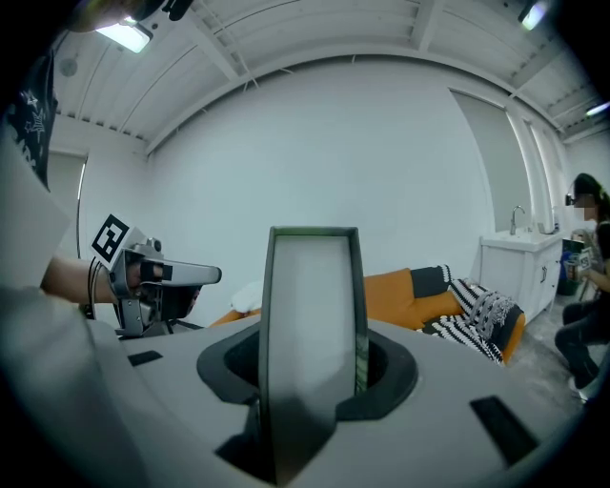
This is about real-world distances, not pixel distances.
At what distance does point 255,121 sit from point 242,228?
1.02 m

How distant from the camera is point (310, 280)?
84 mm

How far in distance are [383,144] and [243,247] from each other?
135.3cm

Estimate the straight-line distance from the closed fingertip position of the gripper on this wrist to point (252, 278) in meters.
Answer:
1.13

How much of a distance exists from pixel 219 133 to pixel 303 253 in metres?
1.83

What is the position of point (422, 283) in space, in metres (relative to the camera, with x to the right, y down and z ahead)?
(0.770, 0.275, 0.788)

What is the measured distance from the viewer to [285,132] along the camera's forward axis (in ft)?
3.35

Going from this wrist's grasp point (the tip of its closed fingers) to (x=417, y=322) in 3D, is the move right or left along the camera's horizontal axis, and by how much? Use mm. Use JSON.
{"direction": "right", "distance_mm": 619}

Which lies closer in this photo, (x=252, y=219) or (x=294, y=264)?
(x=294, y=264)

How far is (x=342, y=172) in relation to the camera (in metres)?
0.95

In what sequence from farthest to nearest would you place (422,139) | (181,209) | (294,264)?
(181,209) → (422,139) → (294,264)

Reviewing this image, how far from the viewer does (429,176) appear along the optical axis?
2.660 ft

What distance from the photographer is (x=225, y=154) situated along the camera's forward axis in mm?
1156

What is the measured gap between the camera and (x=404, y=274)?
0.78 m

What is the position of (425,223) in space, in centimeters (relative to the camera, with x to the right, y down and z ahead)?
(83.5, -13.3, 84.2)

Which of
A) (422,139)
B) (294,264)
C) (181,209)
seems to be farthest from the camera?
(181,209)

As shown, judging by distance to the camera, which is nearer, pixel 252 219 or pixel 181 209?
pixel 252 219

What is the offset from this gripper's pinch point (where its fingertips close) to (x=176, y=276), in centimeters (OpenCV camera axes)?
(-14.7, -1.2, 2.8)

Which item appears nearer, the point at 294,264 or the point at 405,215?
the point at 294,264

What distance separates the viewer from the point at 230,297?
1182mm

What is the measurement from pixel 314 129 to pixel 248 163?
61.8 centimetres

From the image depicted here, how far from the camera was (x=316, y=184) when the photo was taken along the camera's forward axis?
3.260 ft

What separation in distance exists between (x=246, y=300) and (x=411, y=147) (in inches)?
64.60

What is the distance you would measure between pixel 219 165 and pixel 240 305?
1272 mm

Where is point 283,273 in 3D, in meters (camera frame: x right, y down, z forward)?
(-0.014, 0.018, 0.084)

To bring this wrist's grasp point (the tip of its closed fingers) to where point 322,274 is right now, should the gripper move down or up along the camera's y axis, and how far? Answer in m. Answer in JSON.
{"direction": "up", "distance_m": 0.033}

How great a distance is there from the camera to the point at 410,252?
2.880 ft
